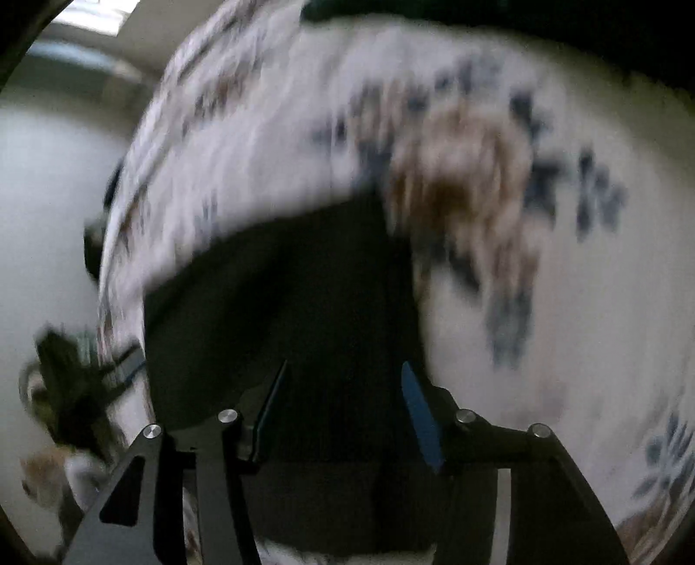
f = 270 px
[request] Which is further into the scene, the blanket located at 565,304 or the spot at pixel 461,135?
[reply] the spot at pixel 461,135
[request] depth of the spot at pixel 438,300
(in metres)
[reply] 0.153 metres
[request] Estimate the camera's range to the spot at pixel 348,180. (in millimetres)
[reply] 189 millimetres
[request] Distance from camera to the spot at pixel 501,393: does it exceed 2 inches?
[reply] yes
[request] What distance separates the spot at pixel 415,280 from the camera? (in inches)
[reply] 6.4 inches
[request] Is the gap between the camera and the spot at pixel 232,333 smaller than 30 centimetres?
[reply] yes
